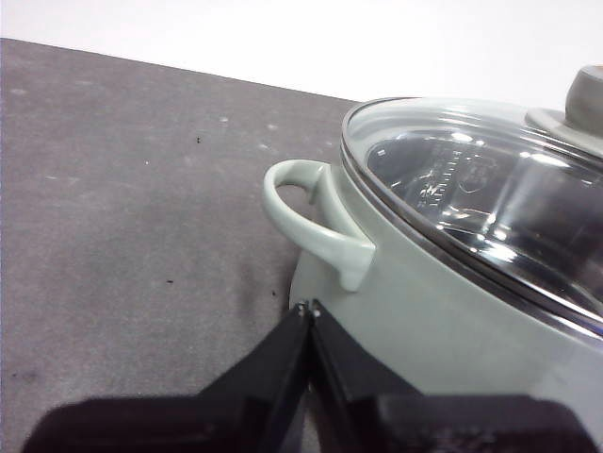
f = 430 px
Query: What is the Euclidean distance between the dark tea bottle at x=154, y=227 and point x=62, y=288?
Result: I don't see any dark tea bottle in this image.
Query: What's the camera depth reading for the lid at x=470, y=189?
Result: roughly 13 in
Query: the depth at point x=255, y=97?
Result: roughly 27 in
